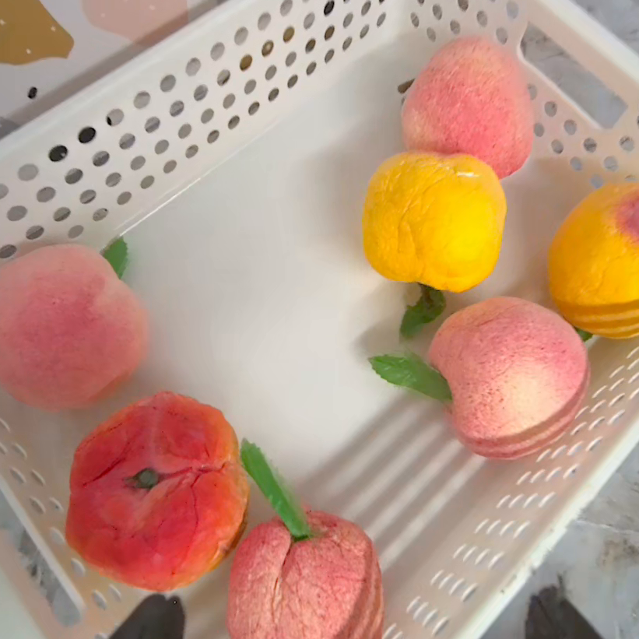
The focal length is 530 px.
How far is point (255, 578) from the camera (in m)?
0.196
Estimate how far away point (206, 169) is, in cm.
30.5
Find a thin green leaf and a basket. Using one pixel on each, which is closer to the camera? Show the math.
Thin green leaf: at (267, 479), depth ≈ 21.3 cm
Basket: at (215, 155), depth ≈ 30.4 cm
Compare the depths: 21.3 < 30.4
Closer to the camera: thin green leaf
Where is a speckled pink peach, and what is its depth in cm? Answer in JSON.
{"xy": [60, 320], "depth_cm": 20.8}
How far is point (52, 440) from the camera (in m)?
0.254
